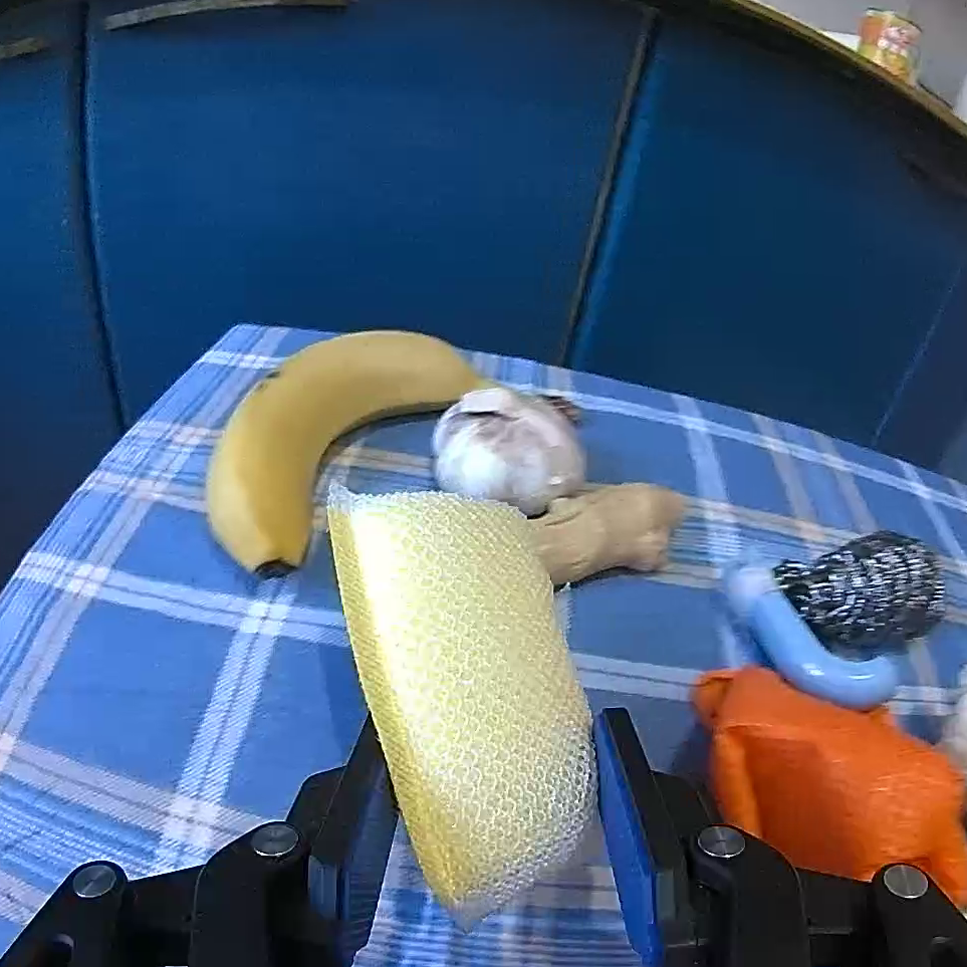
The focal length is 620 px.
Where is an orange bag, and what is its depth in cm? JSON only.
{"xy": [831, 779], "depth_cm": 11.3}
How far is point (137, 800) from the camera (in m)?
0.13
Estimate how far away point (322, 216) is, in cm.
36.5
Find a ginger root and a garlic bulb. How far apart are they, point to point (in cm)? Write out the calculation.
Ginger root: pixel (614, 534), depth ≈ 20.1 cm
Garlic bulb: pixel (508, 453), depth ≈ 20.7 cm
Offset across the image ≈ 4.4 cm
Depth offset = 20.7 - 20.1 = 0.6 cm
Total distance = √(offset across the image² + depth offset²) = √(4.4² + 0.6²) = 4.4 cm
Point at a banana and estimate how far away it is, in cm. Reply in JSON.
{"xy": [317, 437], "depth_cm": 21.3}
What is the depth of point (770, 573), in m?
0.20
